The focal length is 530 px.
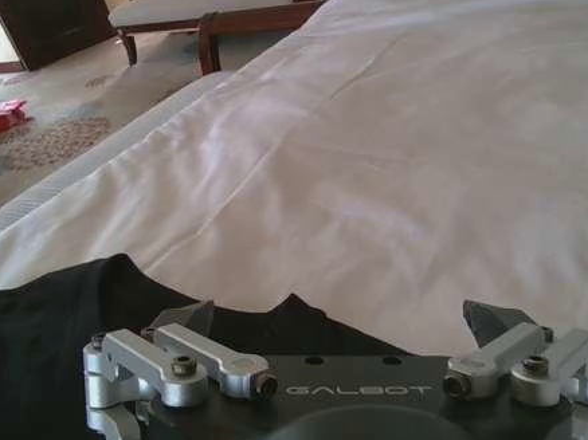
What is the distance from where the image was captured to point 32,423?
0.338m

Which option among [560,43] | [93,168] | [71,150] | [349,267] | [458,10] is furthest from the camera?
[71,150]

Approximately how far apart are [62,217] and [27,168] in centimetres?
219.1

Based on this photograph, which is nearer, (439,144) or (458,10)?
(439,144)

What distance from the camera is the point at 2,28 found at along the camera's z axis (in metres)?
4.153

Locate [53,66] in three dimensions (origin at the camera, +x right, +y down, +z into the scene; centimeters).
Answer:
(-195.3, -125.1, 425.8)

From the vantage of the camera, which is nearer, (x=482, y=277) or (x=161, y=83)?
(x=482, y=277)

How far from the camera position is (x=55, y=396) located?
0.350 metres

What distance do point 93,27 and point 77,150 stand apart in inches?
103.92

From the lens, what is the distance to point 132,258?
0.471 m

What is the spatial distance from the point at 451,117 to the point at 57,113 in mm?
3096

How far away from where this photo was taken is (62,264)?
0.507 metres

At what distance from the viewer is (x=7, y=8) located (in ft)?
13.496

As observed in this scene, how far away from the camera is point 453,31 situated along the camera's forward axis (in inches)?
29.23

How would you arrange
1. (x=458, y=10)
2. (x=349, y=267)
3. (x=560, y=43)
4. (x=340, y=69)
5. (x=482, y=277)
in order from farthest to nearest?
(x=458, y=10)
(x=340, y=69)
(x=560, y=43)
(x=349, y=267)
(x=482, y=277)

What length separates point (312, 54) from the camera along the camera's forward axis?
2.741 ft

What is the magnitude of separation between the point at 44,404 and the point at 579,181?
0.417 metres

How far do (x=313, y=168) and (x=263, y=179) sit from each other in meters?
0.050

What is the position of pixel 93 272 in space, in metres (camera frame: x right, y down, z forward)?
(-0.160, 0.042, 0.428)

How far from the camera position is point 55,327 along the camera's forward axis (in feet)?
1.324

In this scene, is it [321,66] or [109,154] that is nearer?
[321,66]

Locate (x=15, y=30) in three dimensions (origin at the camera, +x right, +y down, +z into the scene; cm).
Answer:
(-222.7, -152.4, 418.5)

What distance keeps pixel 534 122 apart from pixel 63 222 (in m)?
0.502
